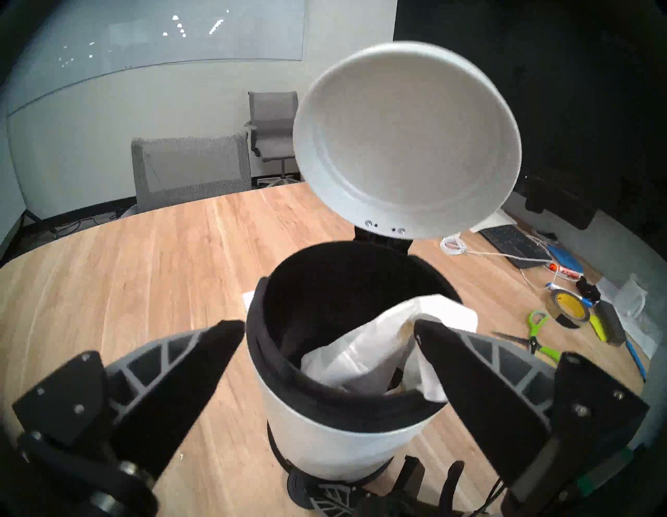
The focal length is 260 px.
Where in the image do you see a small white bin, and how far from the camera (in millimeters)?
(336, 426), 129 millimeters

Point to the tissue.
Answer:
[364,347]

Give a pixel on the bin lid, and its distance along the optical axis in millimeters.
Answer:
(408, 144), 205 millimeters

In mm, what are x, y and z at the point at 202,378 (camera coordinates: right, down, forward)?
(-44, 41, 80)

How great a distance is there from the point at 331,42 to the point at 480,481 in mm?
2975

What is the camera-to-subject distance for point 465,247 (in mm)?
693

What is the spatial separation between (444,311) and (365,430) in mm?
82

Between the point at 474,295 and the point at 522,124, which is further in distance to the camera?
the point at 522,124

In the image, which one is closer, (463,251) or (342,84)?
(342,84)

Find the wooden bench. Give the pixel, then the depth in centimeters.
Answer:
[144,273], 53.0 centimeters

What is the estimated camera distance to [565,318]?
0.481 meters

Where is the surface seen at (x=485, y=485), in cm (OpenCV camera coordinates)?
(20.4, 30.3, 26.2)

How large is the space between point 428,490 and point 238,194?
36.03 inches

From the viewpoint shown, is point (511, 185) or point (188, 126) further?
point (188, 126)

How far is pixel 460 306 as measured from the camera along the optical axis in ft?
0.516

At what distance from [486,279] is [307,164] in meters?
0.567

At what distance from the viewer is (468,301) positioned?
537mm

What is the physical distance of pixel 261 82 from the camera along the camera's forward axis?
2.103 m

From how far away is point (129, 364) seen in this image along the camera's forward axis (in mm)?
63

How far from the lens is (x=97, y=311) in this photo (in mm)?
432

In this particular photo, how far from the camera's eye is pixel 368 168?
9.54 inches
